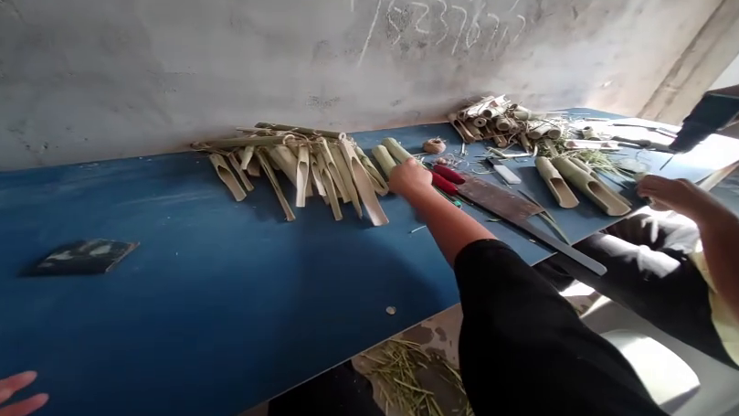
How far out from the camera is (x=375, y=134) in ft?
2.538

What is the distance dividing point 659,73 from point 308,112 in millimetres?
1930

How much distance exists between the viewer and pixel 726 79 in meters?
1.122

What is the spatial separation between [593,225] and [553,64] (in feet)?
3.074

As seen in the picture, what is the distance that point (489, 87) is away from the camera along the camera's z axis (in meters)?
0.876

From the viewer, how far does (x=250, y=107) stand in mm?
638

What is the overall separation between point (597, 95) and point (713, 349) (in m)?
1.327

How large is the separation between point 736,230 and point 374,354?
1007 millimetres

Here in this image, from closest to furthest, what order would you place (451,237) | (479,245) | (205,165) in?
(479,245) → (451,237) → (205,165)

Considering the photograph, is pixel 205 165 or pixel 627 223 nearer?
pixel 205 165

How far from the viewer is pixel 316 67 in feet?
1.985

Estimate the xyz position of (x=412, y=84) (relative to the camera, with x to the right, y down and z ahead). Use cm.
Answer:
(12.2, -46.5, 73.9)

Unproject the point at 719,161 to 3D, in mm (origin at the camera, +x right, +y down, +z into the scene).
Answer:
(1046, -178, 745)

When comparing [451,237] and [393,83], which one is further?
[393,83]

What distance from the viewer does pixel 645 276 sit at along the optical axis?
67.4 centimetres

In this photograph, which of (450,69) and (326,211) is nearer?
(326,211)

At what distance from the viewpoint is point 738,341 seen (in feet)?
2.007

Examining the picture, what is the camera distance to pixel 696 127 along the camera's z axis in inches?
18.29

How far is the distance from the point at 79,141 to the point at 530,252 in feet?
2.736

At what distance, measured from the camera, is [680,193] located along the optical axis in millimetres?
456

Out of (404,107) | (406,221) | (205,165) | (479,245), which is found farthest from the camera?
(404,107)

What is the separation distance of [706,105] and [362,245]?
0.697m

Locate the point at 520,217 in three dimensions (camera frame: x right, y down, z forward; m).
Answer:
(0.251, 0.019, 0.465)
